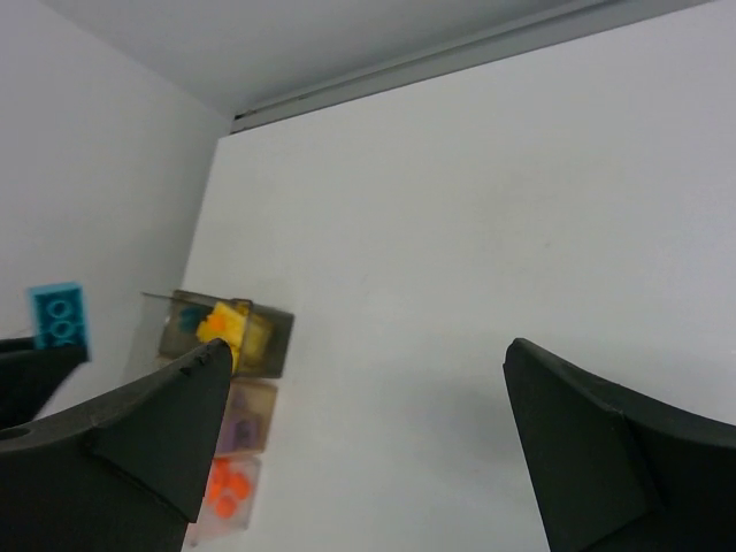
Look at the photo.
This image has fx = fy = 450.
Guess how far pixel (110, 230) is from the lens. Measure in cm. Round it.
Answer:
Somewhere near 68 centimeters.
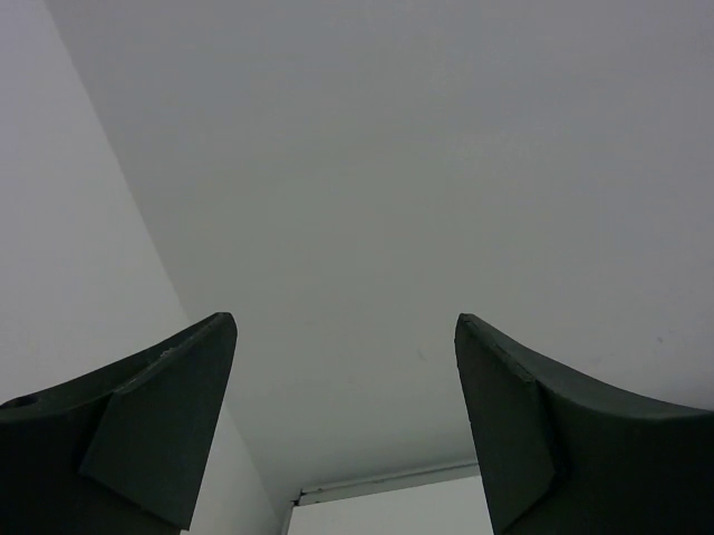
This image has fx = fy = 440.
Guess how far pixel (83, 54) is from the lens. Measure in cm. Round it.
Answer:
Somewhere near 60 centimeters.
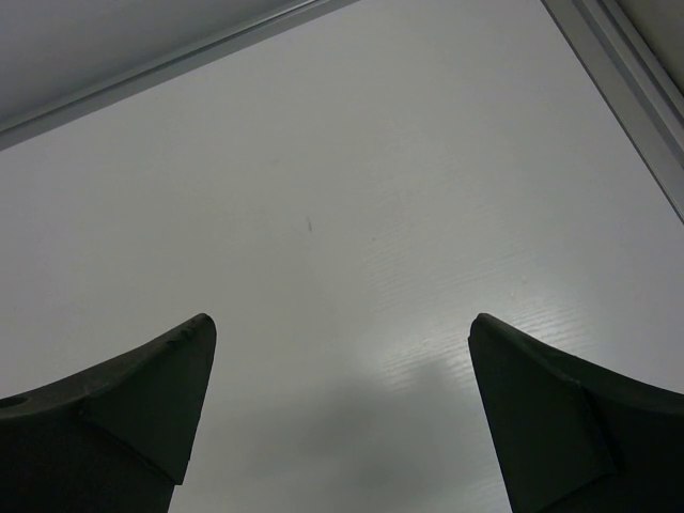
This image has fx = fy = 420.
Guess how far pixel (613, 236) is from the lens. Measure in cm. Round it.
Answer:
Somewhere near 32 centimeters.
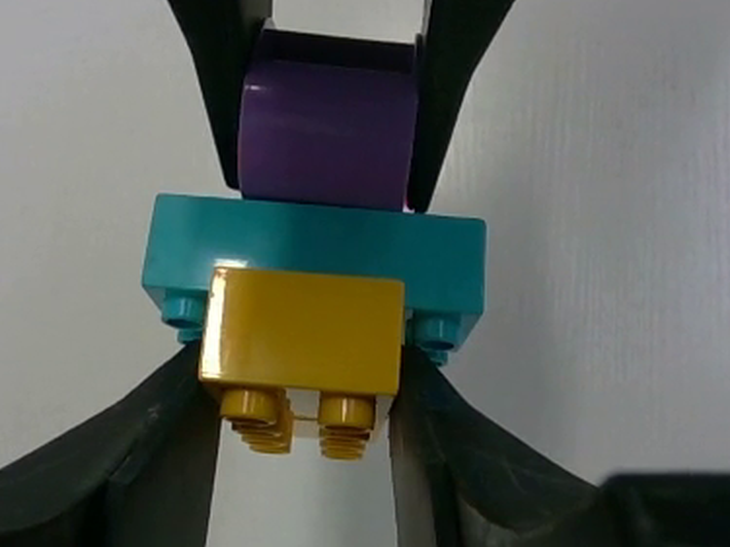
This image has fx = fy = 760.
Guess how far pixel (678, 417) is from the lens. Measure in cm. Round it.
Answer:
Somewhere near 32 centimeters.
